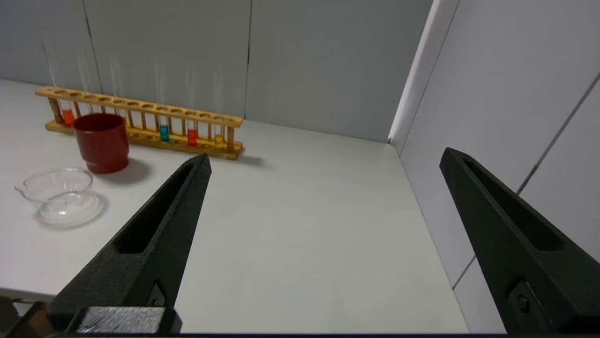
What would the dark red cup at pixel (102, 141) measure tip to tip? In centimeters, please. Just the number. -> 11.2
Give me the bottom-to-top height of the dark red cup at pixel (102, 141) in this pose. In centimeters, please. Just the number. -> 8.9
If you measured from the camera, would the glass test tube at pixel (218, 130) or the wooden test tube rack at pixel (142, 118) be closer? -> wooden test tube rack
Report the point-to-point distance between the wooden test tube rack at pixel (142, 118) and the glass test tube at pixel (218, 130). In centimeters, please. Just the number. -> 17.6
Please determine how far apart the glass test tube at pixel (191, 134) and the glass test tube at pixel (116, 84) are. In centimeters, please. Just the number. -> 35.2
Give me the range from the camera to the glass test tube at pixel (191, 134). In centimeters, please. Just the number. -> 64.8
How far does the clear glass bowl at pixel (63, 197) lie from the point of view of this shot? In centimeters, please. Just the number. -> 49.0
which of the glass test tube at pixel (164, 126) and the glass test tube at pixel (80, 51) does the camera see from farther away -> glass test tube at pixel (80, 51)
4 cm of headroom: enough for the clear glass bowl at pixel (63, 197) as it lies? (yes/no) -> yes
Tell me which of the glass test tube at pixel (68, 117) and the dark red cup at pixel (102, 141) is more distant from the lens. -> glass test tube
